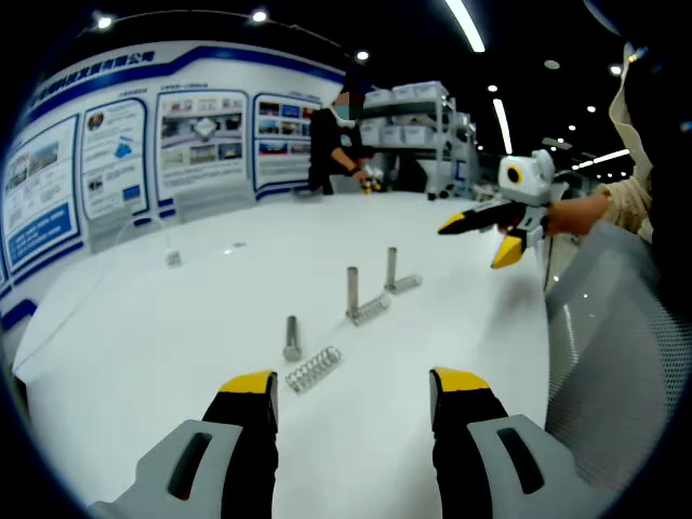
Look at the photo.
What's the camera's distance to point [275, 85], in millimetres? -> roughly 1819 millimetres
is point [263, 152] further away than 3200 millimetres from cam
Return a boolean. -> false
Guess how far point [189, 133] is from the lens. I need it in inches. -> roughly 55.5 inches
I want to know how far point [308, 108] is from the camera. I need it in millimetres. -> roughly 2243 millimetres
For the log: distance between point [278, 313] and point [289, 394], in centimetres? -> roughly 11.8 centimetres
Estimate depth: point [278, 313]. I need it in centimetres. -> roughly 25.8 centimetres
